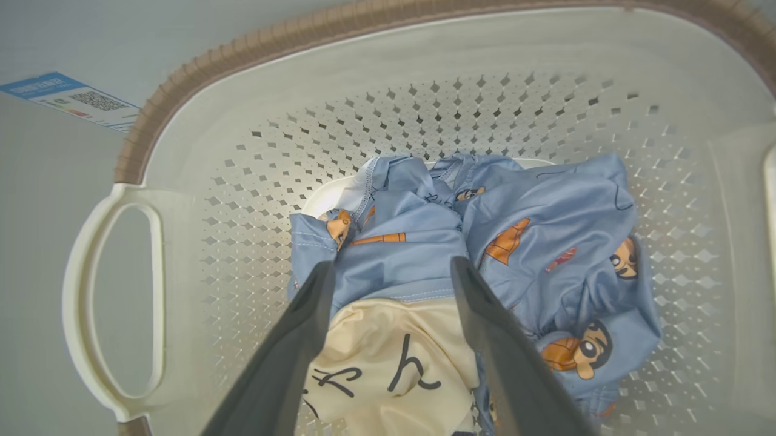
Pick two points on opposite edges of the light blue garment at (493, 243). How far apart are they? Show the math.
Actual size ≈ 21.2 cm
Opposite edges: (352, 186), (655, 309)
Apparent size = sqrt((655 - 352)^2 + (309 - 186)^2) = 327 px
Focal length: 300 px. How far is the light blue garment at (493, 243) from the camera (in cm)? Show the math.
Depth = focal length * actual size / apparent size = 300 * 21.2 / 327 = 19.4 cm
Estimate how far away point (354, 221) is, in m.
0.194
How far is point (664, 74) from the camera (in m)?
0.124
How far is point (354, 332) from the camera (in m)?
0.169
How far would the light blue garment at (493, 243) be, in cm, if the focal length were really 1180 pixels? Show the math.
Depth = focal length * actual size / apparent size = 1180 * 21.2 / 327 = 76.5 cm
